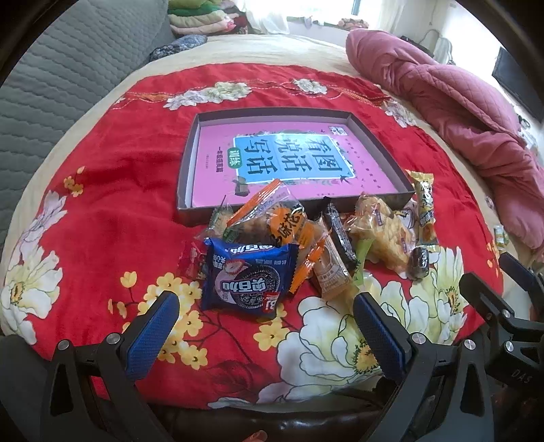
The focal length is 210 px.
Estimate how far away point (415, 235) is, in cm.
23.5
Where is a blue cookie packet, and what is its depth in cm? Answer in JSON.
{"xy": [247, 279], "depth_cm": 15.8}
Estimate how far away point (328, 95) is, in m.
0.44
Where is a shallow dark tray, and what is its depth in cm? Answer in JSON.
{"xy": [190, 160], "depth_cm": 26.2}
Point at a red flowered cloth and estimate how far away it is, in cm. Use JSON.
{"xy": [112, 218], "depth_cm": 20.3}
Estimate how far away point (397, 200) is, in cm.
24.0
